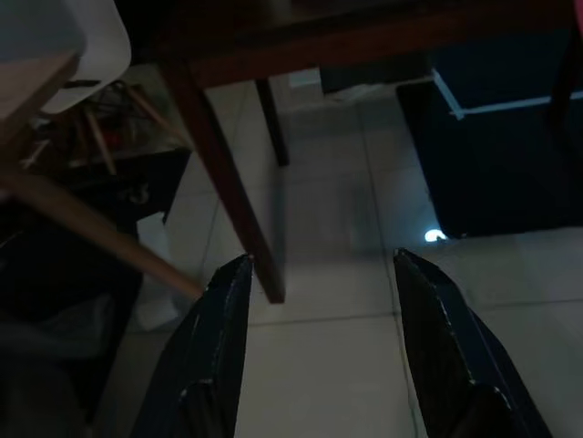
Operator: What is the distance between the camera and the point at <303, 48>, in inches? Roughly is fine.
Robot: 19 in
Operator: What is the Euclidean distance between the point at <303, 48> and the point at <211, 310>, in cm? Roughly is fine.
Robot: 47 cm
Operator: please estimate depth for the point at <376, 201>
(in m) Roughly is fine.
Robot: 1.12 m
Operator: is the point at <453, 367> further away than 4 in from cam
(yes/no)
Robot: no
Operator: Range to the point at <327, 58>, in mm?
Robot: 492 mm
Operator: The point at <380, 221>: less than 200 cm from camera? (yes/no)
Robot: yes
